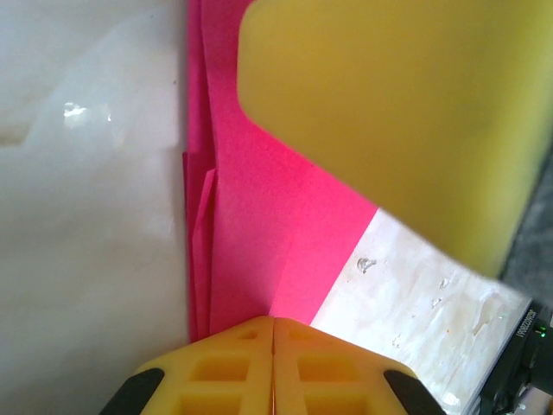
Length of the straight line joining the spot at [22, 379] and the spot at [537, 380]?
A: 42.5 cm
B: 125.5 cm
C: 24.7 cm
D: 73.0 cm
A

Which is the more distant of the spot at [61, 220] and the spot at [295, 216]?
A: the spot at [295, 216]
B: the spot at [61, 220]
A

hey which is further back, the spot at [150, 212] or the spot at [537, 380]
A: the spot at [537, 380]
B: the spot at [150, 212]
A

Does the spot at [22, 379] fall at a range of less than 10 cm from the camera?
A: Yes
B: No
A

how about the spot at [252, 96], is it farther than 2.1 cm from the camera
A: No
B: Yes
B

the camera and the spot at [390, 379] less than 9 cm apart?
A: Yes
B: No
A

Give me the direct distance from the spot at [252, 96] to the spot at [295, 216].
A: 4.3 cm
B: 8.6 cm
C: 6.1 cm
A

